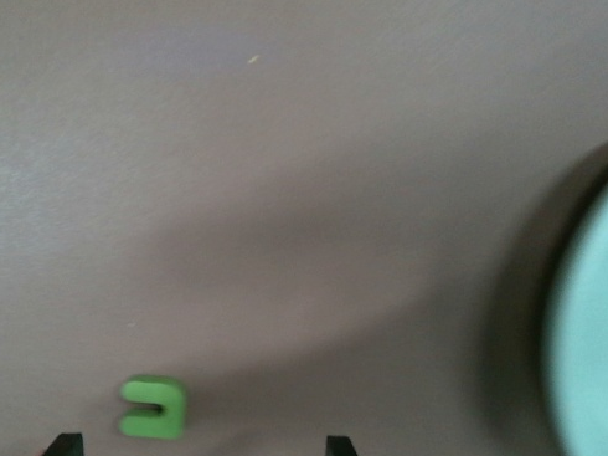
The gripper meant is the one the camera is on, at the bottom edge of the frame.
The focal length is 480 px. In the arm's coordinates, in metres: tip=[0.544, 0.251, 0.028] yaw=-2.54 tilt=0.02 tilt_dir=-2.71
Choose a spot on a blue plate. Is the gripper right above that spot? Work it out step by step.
Blue plate: pixel (588, 341)
Where the gripper would land: (211, 412)
Gap right in the image ≈ 0.149 m
Gap up in the image ≈ 0.030 m
Image right, in the arm's axes = (cos(yaw), sin(yaw)) = (cos(-2.54), sin(-2.54)) = (-0.824, -0.566)
Image up, in the arm's axes = (-sin(yaw), cos(yaw)) = (0.566, -0.824)
Move = gap right × image right + gap up × image up = 0.149 × (-0.824, -0.566) + 0.030 × (0.566, -0.824) = (-0.106, -0.109) m
Target = tip + move = (0.544, 0.251) + (-0.106, -0.109) = (0.438, 0.142) m
Distance to move = √((-0.106)² + (-0.109)²) = 0.152 m
Lined up (within 0.02 m)? 0.152 ≥ 0.02, so no
